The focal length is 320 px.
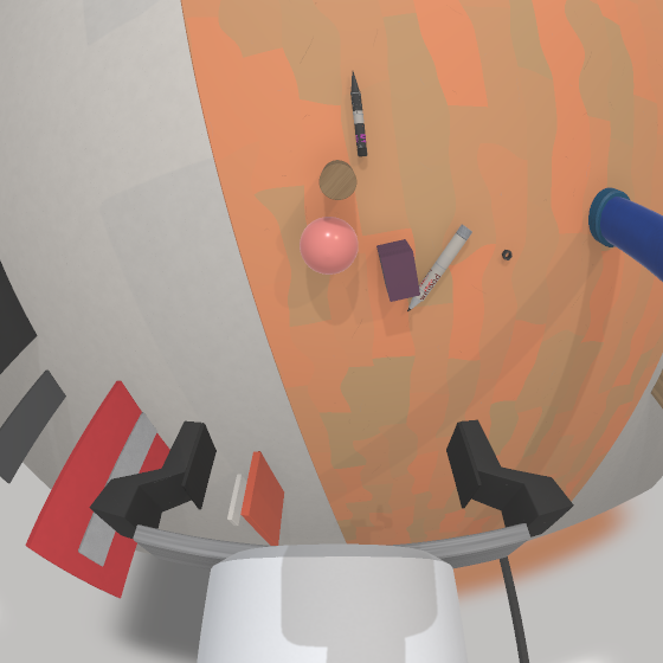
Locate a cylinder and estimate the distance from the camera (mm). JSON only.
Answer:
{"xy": [338, 180], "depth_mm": 289}

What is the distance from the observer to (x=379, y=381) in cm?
51.8

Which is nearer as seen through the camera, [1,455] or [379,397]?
[379,397]

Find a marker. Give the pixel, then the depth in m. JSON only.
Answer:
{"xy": [358, 117], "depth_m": 0.298}

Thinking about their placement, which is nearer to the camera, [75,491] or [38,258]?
[75,491]

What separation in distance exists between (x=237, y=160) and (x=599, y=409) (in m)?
0.880

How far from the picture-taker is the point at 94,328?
141.0 cm

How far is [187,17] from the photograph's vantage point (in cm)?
22.4

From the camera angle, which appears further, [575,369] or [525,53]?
[575,369]

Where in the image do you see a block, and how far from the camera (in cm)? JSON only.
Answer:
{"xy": [399, 270], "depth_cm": 36.3}

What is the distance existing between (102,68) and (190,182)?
0.670m

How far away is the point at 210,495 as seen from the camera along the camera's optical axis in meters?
2.314

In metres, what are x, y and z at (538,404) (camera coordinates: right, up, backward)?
(0.419, -0.148, -0.556)

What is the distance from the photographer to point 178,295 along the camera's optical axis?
4.280 ft

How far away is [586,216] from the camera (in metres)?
0.347

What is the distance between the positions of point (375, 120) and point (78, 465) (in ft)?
5.793

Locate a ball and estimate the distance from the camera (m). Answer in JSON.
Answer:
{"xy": [328, 245], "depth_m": 0.328}

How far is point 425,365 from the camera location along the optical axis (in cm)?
49.8

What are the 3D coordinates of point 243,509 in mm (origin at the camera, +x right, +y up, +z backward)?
(-485, -980, -1558)

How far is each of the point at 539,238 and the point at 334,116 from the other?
31.3 centimetres

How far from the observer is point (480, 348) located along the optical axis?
479mm
